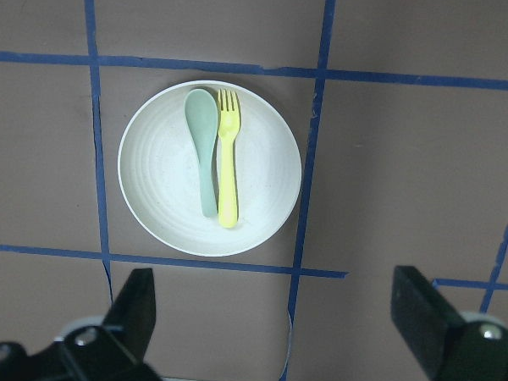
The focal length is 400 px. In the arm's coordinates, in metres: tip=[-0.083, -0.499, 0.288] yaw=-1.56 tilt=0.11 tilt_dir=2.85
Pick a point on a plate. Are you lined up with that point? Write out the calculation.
Plate: at (160, 178)
Where the gripper would land: (268, 134)
Error right in the image: about -0.126 m
Error up in the image: about -0.051 m
Image right, in the arm's axes = (cos(yaw), sin(yaw)) = (cos(-1.56), sin(-1.56)) = (0.011, -1.000)
Image up, in the arm's axes = (-sin(yaw), cos(yaw)) = (1.000, 0.011)
Move = error right * image right + error up * image up = -0.126 * (0.011, -1.000) + (-0.051) * (1.000, 0.011) = (-0.052, 0.125) m
Target = tip + move = (-0.083, -0.499) + (-0.052, 0.125) = (-0.135, -0.374) m
Length of the move = sqrt((-0.052)^2 + 0.125^2) = 0.135 m
Lined up (within 0.02 m)? 0.135 >= 0.02, so no
